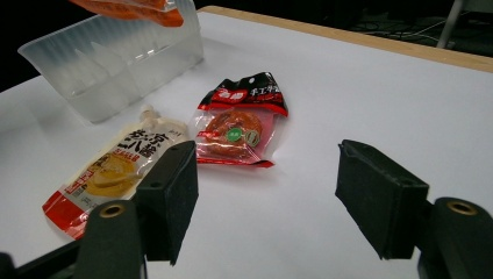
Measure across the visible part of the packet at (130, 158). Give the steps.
True size ≈ 15.8 cm
Endpoints: (58, 227), (170, 120)
Size in pixels = √((170 - 58)² + (227 - 120)²) = 155 px
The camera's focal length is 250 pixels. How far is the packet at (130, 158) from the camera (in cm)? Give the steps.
Distance from the camera = focal length · true size / size in pixels = 250 · 15.8 / 155 = 25.5 cm
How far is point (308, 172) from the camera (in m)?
0.240
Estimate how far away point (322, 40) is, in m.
0.417
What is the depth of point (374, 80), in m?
0.320
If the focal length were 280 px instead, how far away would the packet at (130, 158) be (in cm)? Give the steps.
Distance from the camera = focal length · true size / size in pixels = 280 · 15.8 / 155 = 28.5 cm
